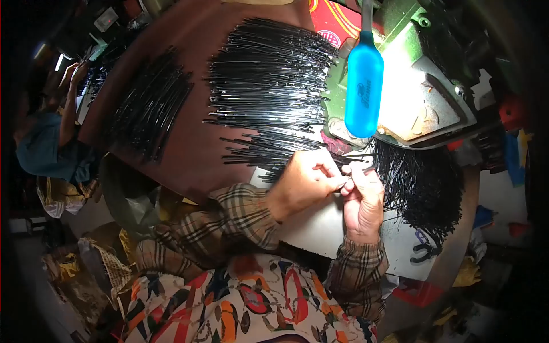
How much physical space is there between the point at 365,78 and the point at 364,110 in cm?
2.5

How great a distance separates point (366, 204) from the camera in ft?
0.77

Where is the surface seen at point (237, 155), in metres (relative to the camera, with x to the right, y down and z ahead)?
(-0.062, -0.047, 0.308)

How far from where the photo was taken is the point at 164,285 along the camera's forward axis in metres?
0.16

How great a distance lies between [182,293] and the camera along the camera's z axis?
0.16 meters

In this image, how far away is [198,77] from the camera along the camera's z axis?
312mm

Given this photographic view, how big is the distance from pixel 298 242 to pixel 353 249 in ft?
0.33

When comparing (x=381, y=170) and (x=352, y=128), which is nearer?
(x=352, y=128)

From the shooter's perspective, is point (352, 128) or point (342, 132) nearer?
point (352, 128)

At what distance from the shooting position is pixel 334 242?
0.32 metres

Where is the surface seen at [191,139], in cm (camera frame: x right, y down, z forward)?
(-15.8, -8.2, 30.8)

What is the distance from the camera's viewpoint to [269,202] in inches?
8.56

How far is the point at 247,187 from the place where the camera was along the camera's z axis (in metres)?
0.24

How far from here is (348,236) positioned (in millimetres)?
279

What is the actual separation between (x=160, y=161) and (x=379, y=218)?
0.41 m

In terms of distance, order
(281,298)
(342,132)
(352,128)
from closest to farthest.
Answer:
(352,128) < (281,298) < (342,132)

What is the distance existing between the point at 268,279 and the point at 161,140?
33.9 centimetres

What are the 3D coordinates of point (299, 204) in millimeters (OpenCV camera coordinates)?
(33, 28, 212)

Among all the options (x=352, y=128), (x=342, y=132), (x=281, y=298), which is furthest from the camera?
(x=342, y=132)

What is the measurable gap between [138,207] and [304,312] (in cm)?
51.8

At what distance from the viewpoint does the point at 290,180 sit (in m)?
0.22

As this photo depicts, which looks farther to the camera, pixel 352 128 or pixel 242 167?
pixel 242 167

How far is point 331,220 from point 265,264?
161 millimetres
